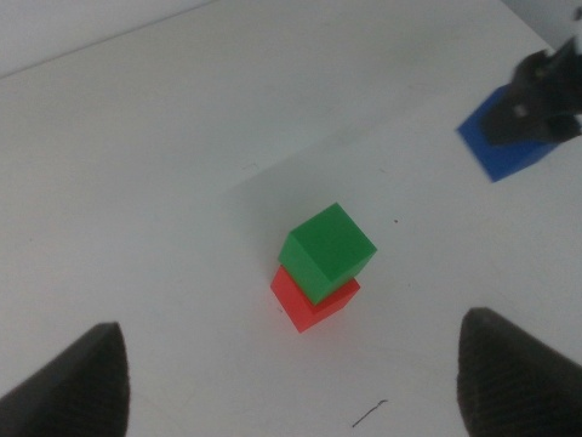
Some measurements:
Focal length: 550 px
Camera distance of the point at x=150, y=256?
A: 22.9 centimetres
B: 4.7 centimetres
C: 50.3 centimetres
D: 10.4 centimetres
C
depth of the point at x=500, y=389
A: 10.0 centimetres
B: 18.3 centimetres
A
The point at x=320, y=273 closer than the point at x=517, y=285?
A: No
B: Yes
B
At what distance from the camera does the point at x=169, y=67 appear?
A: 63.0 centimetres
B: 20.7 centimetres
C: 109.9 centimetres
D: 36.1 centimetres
A
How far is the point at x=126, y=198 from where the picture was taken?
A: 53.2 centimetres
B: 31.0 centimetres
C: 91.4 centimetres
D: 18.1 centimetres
A
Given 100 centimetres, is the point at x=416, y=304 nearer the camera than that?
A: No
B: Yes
B
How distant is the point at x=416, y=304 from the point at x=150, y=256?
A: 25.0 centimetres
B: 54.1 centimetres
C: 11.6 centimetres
A
